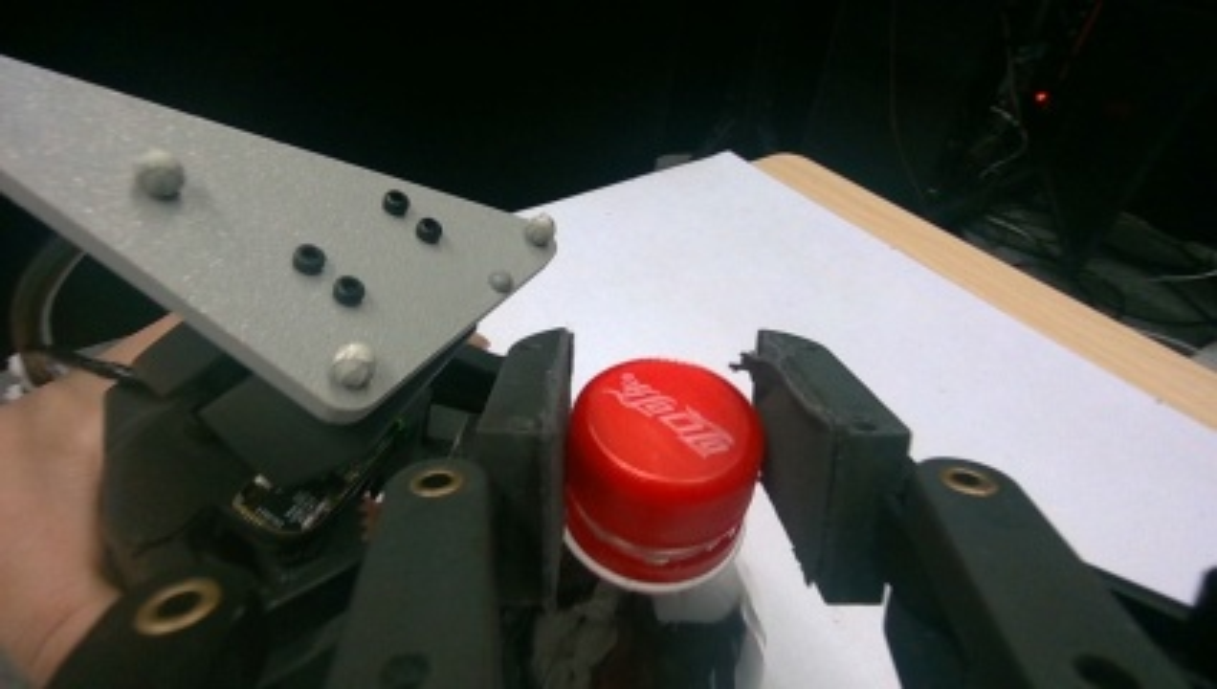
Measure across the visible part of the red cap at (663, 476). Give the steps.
Real size: about 3.5 cm
Edge pixels: (659, 580), (669, 360)
Size in the image = sqrt((669 - 659)^2 + (580 - 360)^2) = 220 px
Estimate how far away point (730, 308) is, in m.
0.45
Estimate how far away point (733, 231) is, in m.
0.52
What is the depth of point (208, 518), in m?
0.10
